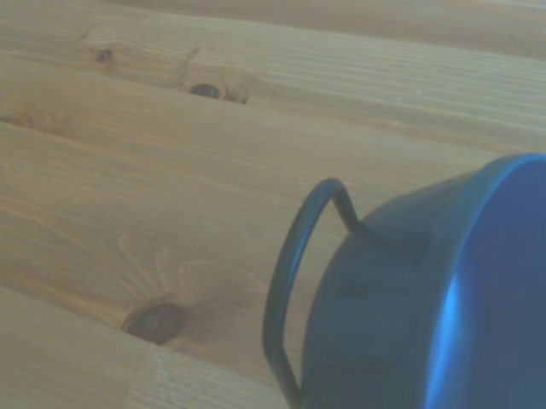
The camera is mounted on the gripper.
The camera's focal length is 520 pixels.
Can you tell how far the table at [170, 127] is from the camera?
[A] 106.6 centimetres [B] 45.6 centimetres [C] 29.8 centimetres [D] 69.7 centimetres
[C] 29.8 centimetres
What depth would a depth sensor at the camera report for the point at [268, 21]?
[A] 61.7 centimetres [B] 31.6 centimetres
[B] 31.6 centimetres
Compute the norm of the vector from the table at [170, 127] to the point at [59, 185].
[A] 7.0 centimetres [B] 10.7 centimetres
[A] 7.0 centimetres
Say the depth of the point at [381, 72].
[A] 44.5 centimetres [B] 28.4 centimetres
[B] 28.4 centimetres
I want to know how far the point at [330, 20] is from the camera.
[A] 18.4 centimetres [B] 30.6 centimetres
[B] 30.6 centimetres
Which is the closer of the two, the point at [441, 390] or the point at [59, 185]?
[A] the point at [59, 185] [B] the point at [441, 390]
[B] the point at [441, 390]
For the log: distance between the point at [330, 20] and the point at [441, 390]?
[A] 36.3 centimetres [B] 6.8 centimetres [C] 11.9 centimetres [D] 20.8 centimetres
[D] 20.8 centimetres
